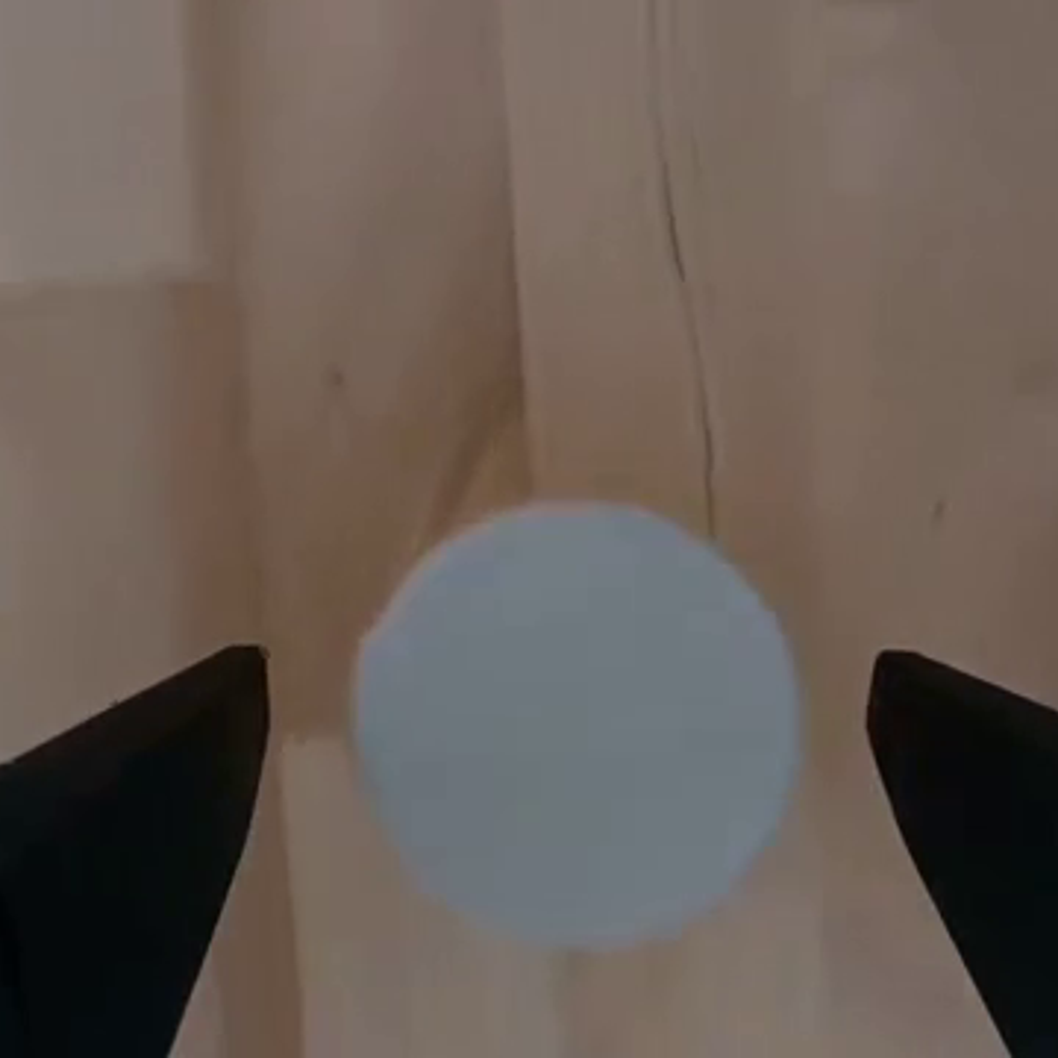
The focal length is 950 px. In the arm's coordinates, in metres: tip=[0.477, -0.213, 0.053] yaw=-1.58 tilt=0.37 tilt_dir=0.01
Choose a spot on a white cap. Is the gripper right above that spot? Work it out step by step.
White cap: at (577, 806)
Spot straight below the gripper: (587, 703)
Error right in the picture ~ -0.002 m
Error up in the picture ~ -0.009 m
Picture right, in the arm's axes = (cos(yaw), sin(yaw)) = (cos(-1.58), sin(-1.58)) = (-0.009, -1.000)
Picture up, in the arm's axes = (-sin(yaw), cos(yaw)) = (1.000, -0.009)
Move = error right * picture right + error up * picture up = -0.002 * (-0.009, -1.000) + (-0.009) * (1.000, -0.009) = (-0.009, 0.002) m
Goal = tip + move = (0.477, -0.213) + (-0.009, 0.002) = (0.468, -0.211) m
Distance to move = sqrt((-0.009)**2 + 0.002**2) = 0.009 m
Lined up (within 0.02 m)? 0.009 < 0.02, so yes
